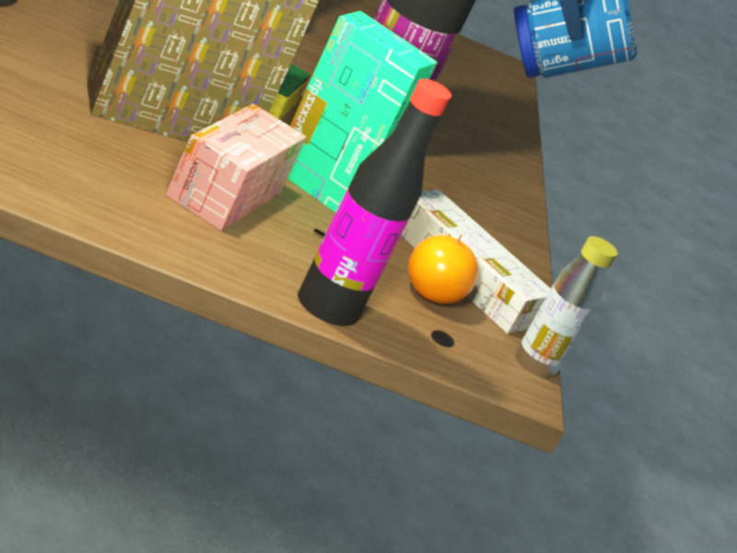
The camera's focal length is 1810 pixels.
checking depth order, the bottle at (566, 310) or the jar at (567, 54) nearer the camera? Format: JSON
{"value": "bottle"}
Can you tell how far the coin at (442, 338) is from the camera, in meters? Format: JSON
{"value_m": 1.65}
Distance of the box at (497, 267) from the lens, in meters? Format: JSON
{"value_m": 1.73}
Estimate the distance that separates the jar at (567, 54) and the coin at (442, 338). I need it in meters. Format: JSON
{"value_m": 0.46}
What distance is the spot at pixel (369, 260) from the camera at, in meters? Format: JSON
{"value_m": 1.57}
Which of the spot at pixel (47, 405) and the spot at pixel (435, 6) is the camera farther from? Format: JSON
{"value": "spot at pixel (47, 405)"}
